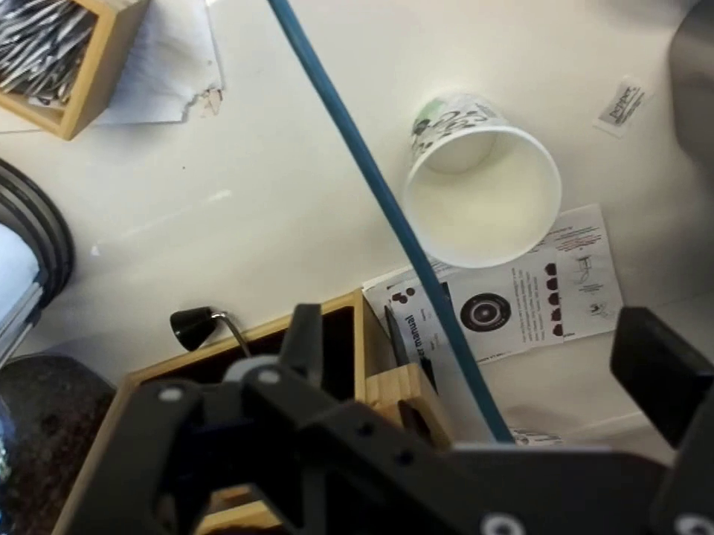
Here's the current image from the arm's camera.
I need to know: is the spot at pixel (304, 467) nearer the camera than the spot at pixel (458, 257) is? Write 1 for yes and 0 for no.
1

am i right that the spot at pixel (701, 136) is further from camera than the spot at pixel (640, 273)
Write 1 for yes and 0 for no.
0

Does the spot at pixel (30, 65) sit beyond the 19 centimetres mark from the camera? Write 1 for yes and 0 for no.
1

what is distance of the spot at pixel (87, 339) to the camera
51.2 centimetres

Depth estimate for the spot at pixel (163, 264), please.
46.2 centimetres

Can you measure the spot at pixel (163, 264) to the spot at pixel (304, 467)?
39.9 centimetres

